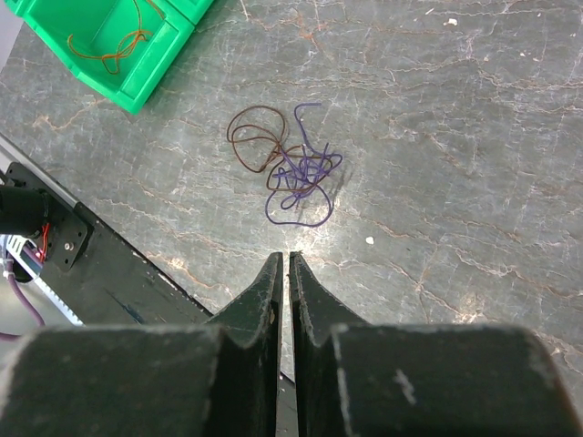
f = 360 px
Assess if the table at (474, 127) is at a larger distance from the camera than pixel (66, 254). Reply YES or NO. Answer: NO
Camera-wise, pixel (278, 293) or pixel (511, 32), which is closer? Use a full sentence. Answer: Looking at pixel (278, 293) and pixel (511, 32), what sits nearer the lens is pixel (278, 293).
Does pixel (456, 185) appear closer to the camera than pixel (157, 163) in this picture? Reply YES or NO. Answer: YES
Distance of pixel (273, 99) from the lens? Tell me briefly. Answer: The depth at pixel (273, 99) is 36.7 cm.
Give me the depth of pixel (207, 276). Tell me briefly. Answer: Pixel (207, 276) is at a depth of 37.8 cm.
